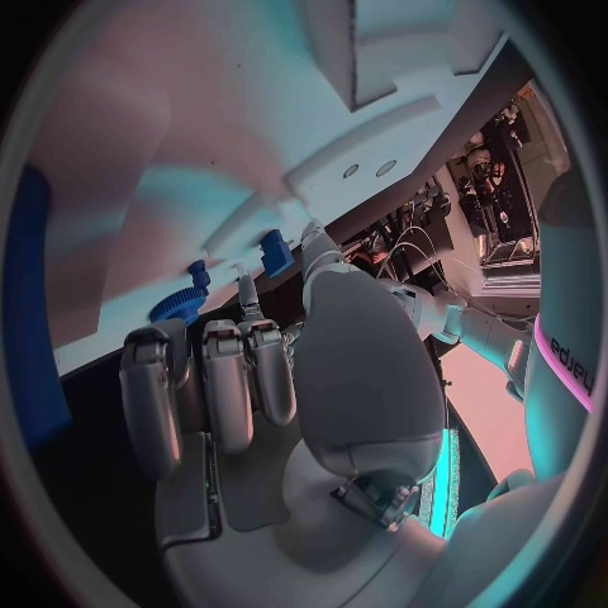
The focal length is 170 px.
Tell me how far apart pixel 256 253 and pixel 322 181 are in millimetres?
85

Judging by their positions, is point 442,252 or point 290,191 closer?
point 290,191

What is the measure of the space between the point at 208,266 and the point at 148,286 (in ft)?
0.178

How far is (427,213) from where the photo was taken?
1.042 metres

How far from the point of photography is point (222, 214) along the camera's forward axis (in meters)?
0.088

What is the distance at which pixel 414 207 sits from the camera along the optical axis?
40.57 inches

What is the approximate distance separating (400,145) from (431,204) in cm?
141.8

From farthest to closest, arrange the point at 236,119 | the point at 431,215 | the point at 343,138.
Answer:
1. the point at 431,215
2. the point at 343,138
3. the point at 236,119

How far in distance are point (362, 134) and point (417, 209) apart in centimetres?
140.6

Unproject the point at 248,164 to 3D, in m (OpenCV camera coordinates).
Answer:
(-0.023, -0.051, 0.067)

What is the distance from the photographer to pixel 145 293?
0.312 ft

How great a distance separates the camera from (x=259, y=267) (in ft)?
0.785

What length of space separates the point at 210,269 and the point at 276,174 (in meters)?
0.099

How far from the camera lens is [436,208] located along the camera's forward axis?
99.7 cm

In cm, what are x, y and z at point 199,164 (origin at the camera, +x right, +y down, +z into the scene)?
(-3.8, -4.3, 5.0)

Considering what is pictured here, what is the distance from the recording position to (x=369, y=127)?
0.074 metres

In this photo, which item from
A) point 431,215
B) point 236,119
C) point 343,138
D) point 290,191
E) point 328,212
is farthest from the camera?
point 431,215

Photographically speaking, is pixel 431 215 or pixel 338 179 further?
pixel 431 215

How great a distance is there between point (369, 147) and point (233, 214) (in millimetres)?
90

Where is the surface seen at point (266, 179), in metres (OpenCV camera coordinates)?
(-0.018, -0.055, 0.083)

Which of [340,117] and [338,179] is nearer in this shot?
[340,117]

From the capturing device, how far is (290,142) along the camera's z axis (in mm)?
67

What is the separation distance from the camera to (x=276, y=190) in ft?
0.321
